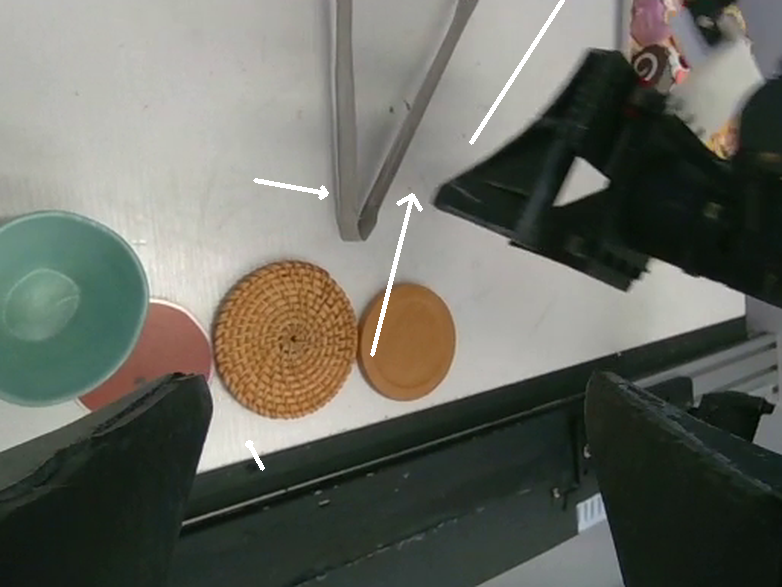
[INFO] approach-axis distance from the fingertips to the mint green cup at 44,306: 15.0 centimeters
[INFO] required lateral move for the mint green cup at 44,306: left
